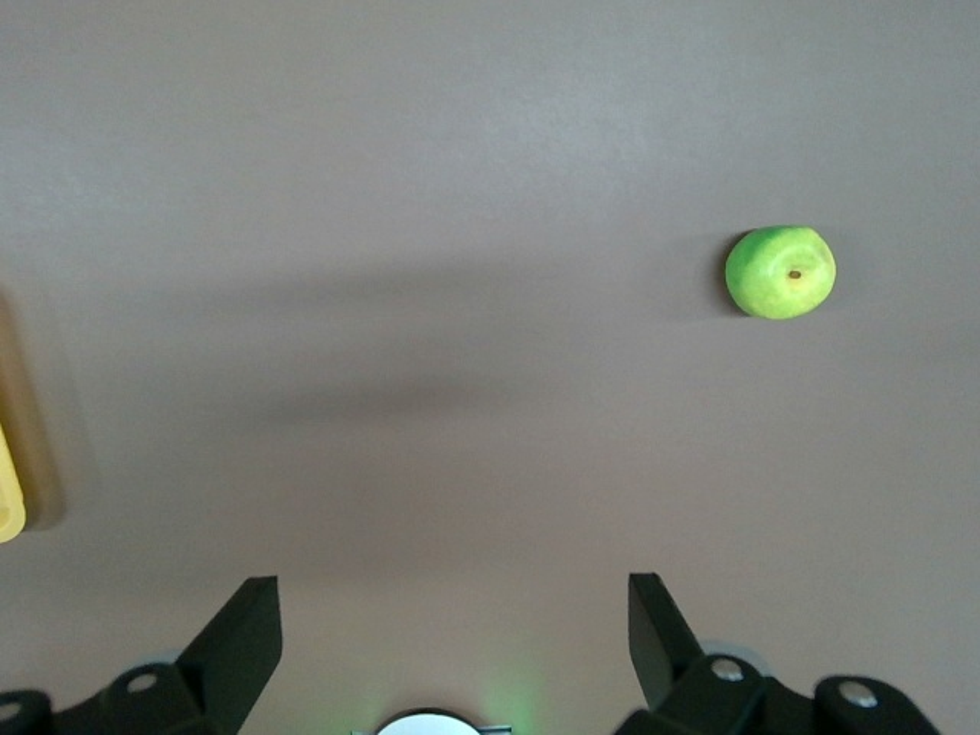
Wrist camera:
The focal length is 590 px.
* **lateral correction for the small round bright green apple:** 24.4 centimeters to the right
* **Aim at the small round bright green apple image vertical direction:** Up
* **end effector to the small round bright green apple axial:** 31.9 centimeters
